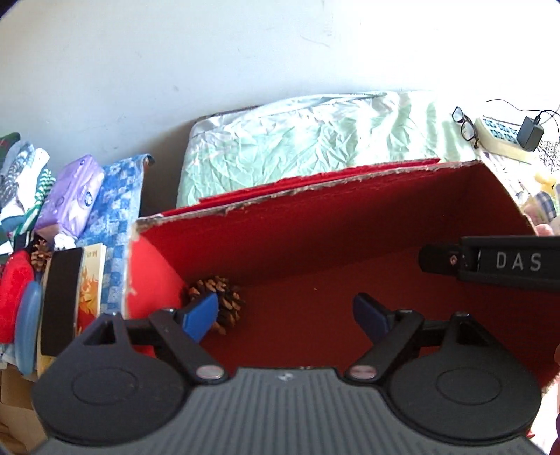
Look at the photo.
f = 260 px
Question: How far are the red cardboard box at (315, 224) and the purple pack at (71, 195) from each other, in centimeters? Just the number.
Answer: 40.3

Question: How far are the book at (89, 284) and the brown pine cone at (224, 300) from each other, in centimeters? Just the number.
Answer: 23.5

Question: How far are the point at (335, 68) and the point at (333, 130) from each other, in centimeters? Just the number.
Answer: 16.9

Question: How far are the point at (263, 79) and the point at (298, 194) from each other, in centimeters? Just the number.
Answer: 40.7

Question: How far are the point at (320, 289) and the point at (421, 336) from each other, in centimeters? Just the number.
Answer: 17.9

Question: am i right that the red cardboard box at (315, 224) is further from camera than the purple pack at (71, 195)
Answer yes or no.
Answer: No

